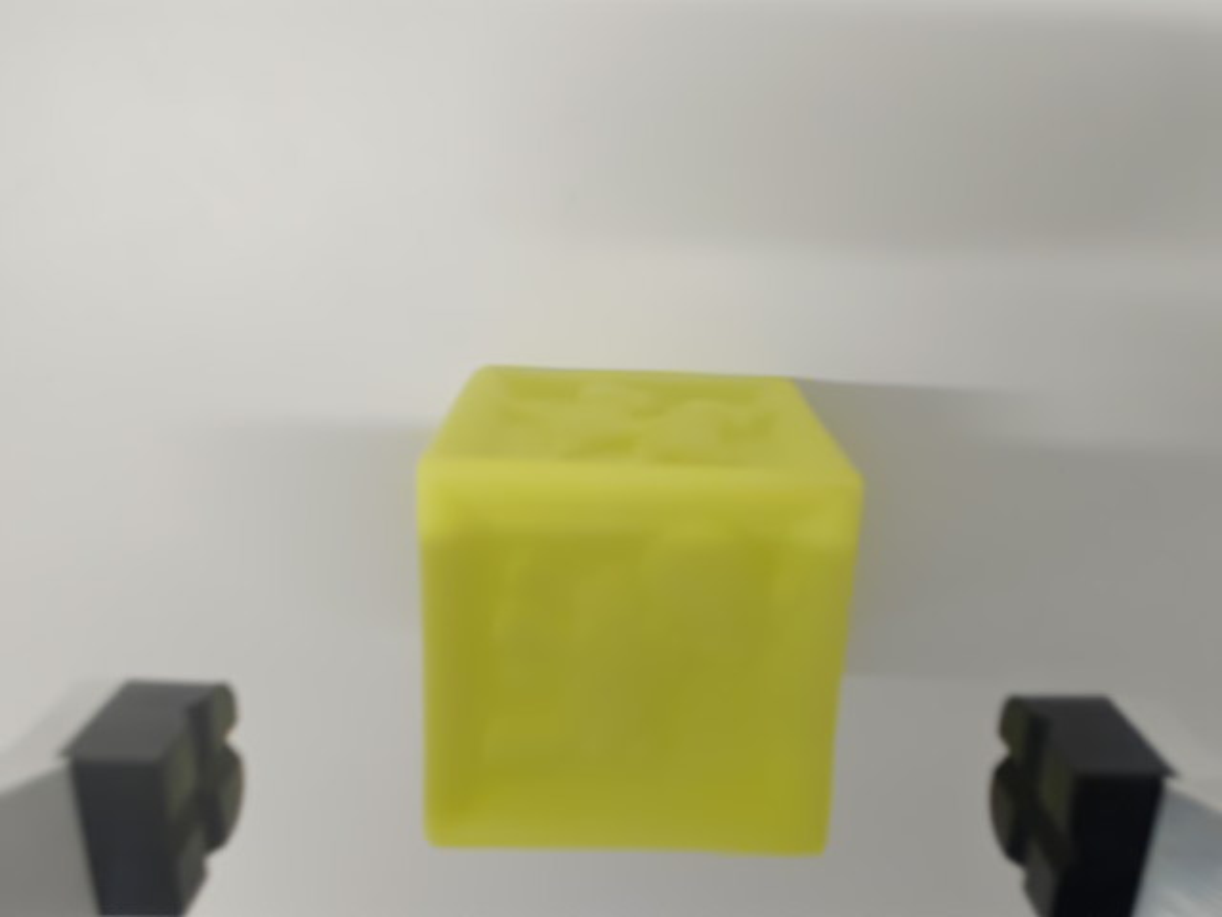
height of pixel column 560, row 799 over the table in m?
It's 0.050 metres up.
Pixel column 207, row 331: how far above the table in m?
Its height is 0.000 metres.
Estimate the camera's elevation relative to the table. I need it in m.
The camera is at 0.157 metres.
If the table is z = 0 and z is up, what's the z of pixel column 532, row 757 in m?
Its height is 0.049 metres.
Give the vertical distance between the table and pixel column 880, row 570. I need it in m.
It's 0.000 metres up.
